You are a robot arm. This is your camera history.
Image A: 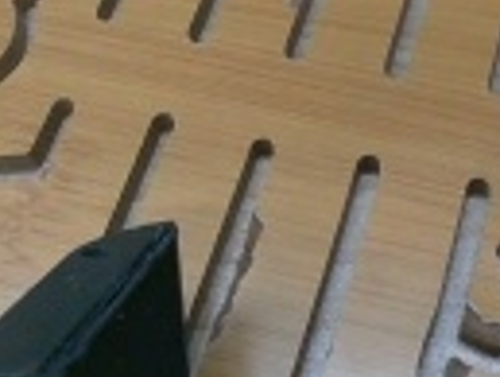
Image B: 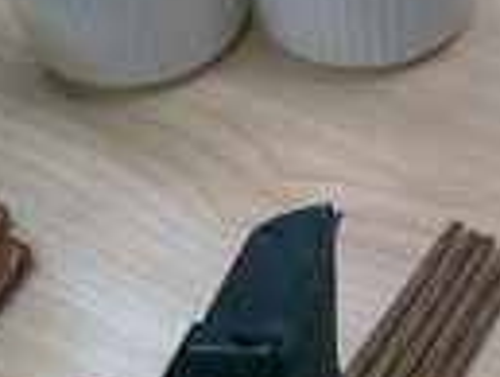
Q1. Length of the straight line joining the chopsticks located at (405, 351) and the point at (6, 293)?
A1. 12.2 cm.

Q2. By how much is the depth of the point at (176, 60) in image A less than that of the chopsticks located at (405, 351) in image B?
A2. 10.1 cm.

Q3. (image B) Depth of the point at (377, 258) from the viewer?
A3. 26.0 cm.

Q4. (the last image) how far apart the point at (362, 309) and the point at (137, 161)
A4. 10.0 cm.

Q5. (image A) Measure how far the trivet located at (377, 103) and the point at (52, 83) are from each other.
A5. 4.9 cm.

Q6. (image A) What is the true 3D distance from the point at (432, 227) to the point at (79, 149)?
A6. 5.1 cm.

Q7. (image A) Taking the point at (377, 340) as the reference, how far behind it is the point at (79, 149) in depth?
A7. 2.2 cm.

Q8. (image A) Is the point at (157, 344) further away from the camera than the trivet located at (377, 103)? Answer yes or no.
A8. No.

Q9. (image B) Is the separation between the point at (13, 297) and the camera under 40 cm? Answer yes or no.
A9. Yes.

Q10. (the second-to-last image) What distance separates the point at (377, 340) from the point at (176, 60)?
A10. 5.4 cm.

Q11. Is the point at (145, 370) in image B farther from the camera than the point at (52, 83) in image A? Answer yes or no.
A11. Yes.

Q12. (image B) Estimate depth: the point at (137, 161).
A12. 30.4 cm.

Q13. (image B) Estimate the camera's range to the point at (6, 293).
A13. 27.2 cm.

